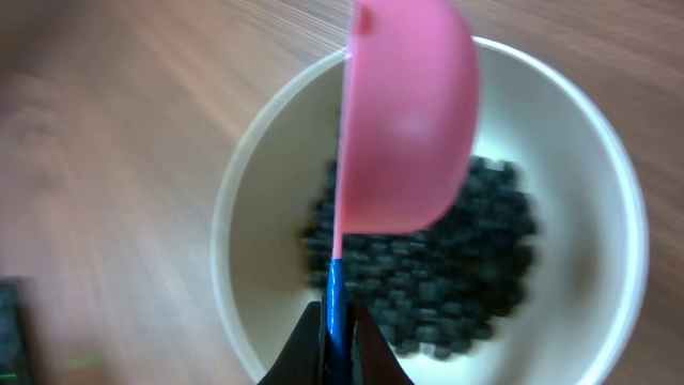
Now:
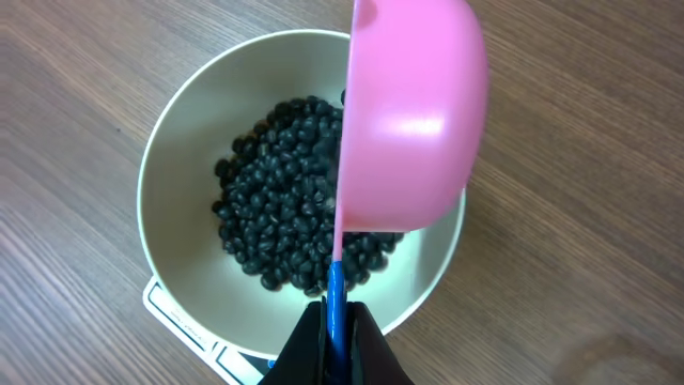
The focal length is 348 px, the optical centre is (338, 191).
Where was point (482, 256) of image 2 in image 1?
[664, 346]
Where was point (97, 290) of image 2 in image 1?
[201, 300]
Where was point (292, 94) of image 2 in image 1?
hidden
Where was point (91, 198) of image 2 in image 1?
[206, 212]
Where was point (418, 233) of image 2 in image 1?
[550, 300]
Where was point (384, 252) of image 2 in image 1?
[495, 318]
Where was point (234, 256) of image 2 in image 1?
[312, 290]
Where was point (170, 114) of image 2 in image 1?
[256, 133]
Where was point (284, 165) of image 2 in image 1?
hidden
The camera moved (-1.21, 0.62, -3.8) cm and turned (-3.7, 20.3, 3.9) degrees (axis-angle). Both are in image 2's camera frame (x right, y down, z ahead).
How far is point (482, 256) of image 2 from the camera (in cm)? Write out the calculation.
Match in image 1: (664, 346)
Lens distortion: small
Corrected for the turn = (664, 346) rotated by (3.7, -20.3, -3.9) degrees = (487, 277)
Parallax in y = 277 - 256 = 21 px
Pixels from centre = 277 - 191 = 86 px
Depth = (focal length × move down - pixels from centre × move ahead) / parallax = (348 × 0.62 - 86 × (-3.8)) / 21 = (215.76 - (-326.8)) / 21 = 542.56 / 21 = 25.8 cm
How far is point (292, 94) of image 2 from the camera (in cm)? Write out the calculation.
Match in image 1: hidden, so can't triangulate
Depth by eye ≈ 23.0 cm
